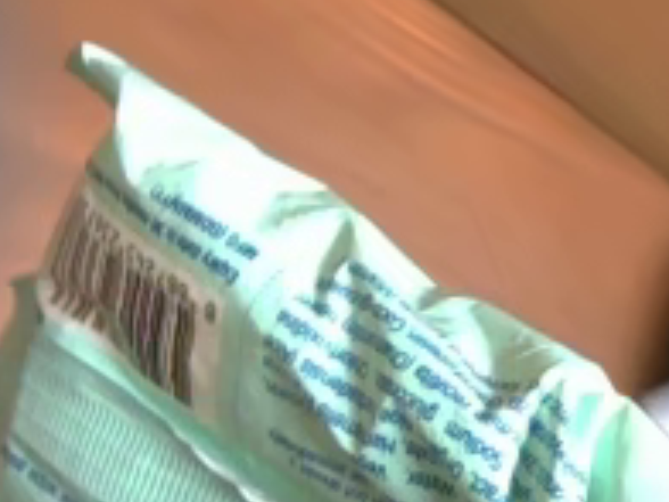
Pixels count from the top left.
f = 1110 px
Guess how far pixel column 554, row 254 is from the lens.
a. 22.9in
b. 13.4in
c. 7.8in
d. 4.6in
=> a.
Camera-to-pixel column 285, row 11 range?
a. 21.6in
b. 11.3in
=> a.
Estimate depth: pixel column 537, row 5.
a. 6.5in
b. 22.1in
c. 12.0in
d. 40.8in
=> b.
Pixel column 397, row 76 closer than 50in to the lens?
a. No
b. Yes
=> b.
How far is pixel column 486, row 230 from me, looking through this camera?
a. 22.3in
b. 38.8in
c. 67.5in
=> a.
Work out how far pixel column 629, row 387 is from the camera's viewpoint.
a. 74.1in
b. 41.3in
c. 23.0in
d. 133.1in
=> c.
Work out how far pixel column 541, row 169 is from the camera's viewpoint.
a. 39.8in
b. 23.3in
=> b.
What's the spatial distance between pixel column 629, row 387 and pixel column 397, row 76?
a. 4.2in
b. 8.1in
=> b.
